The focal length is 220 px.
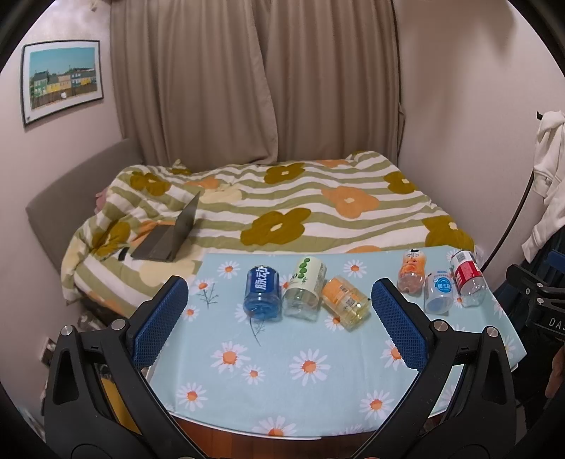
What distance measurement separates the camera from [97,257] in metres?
0.757

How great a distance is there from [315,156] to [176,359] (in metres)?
1.597

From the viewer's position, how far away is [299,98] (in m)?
1.392

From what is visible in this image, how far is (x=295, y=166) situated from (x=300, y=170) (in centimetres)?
10.1

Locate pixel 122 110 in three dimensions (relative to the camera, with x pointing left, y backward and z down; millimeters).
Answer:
(1294, -1256, -854)

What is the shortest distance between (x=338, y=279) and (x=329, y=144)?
1413 millimetres

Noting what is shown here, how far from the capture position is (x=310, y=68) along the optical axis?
127.0 cm

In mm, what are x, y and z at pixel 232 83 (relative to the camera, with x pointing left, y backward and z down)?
(335, -1257, -904)

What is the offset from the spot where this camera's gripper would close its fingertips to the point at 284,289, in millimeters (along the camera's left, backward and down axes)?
(-6, -300, 117)

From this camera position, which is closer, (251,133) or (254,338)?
(254,338)

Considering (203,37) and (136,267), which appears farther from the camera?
(203,37)

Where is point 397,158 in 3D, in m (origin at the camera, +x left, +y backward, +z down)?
(-0.930, -1.521, -0.458)

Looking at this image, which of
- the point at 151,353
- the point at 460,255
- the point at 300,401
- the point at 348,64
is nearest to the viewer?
the point at 151,353

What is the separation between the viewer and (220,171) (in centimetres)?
144.1

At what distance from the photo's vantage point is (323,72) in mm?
1276

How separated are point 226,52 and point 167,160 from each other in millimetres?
987

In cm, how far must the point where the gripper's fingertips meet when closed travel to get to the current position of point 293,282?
26.1

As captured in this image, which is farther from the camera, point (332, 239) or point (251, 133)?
point (251, 133)

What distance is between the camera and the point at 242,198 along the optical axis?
45.19 inches

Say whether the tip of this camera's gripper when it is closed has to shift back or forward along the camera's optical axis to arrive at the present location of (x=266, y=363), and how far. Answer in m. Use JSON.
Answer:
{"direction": "forward", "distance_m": 0.166}

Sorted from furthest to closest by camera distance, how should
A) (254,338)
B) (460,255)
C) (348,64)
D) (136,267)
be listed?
(348,64) → (136,267) → (460,255) → (254,338)

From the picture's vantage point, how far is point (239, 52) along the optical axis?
1.146 metres

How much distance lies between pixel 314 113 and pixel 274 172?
0.552 m

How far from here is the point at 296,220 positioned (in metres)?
0.913

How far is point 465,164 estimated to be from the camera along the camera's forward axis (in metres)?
0.785

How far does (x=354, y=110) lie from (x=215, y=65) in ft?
3.534

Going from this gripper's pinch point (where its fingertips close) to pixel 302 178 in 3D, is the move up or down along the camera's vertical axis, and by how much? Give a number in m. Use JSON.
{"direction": "up", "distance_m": 0.243}
